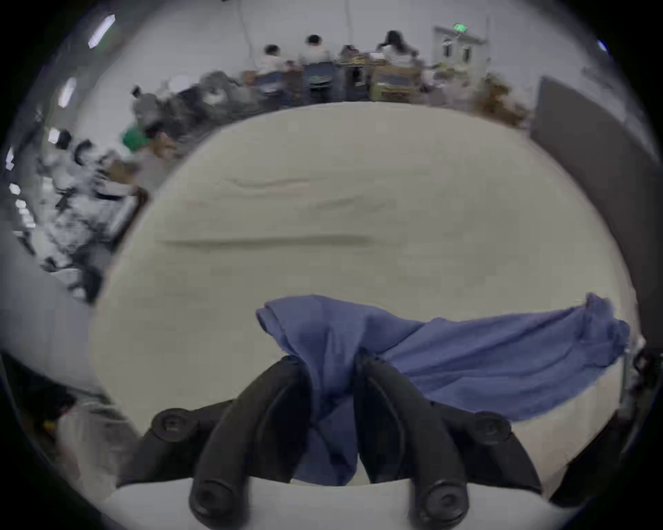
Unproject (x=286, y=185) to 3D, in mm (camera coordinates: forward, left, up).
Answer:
(471, 118, 209)

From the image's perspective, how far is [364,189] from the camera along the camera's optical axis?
0.393 meters

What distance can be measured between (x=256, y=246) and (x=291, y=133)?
64.2 cm

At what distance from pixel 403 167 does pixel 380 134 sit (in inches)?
8.98

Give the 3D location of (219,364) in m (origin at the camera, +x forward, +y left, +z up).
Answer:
(0.259, 0.182, -0.161)

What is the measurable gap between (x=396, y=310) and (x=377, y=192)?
24.8cm

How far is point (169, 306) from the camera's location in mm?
353

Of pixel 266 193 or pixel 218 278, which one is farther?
pixel 266 193

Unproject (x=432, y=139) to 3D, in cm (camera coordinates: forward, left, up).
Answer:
(46.9, -31.0, 39.0)

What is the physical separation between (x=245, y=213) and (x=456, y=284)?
0.469 m

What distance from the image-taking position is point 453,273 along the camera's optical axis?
255mm

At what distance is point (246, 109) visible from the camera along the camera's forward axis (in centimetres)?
242.0

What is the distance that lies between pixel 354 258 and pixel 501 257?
252 millimetres

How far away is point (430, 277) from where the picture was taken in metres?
0.262

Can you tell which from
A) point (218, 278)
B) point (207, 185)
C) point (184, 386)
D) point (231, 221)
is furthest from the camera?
point (207, 185)

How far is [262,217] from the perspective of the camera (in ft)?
1.380

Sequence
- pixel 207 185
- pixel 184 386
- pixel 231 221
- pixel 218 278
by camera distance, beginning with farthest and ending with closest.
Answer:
pixel 207 185 → pixel 231 221 → pixel 218 278 → pixel 184 386

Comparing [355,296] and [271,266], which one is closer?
[355,296]

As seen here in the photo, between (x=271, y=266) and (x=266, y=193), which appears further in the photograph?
(x=266, y=193)

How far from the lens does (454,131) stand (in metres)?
0.483

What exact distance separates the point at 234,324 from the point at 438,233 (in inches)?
14.66

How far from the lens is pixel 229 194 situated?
21.04 inches

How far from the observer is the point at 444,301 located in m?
0.238
